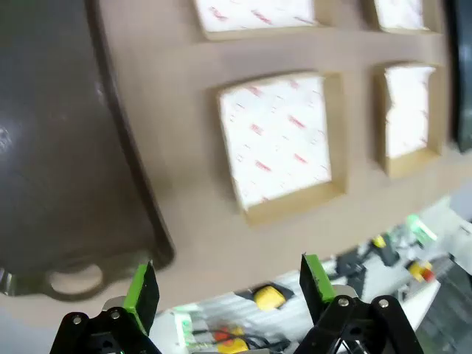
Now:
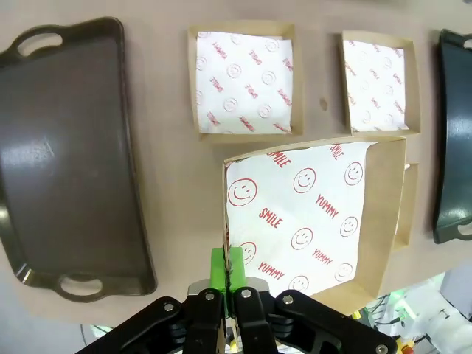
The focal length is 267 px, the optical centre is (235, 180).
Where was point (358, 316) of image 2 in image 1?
[382, 244]
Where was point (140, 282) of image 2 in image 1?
[151, 255]
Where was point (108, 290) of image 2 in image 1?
[111, 275]
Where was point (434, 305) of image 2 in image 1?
[451, 222]
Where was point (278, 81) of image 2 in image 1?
out of view
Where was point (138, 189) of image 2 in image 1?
[127, 125]
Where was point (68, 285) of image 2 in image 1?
[60, 282]
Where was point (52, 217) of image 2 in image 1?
[19, 197]
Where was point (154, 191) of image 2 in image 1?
[150, 124]
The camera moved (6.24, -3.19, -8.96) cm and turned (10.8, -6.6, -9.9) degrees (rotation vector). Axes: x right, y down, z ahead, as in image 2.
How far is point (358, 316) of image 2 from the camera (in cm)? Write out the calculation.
Match in image 1: (382, 244)
Lens distortion: too large to triangulate
Depth by eye ≈ 58.7 cm
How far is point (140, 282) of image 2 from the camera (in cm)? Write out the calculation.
Match in image 1: (151, 255)
Lens distortion: too large to triangulate
Depth by eye ≈ 37.0 cm
